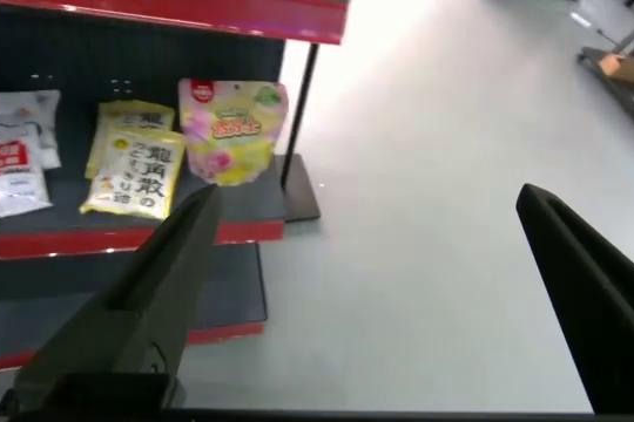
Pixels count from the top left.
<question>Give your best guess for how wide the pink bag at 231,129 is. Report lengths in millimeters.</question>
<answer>157</answer>
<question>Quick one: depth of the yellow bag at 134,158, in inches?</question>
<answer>26.9</answer>
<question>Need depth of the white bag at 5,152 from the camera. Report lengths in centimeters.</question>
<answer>60.3</answer>
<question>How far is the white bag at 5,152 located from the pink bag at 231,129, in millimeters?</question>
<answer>349</answer>
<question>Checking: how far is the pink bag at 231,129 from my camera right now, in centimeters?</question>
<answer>64.6</answer>
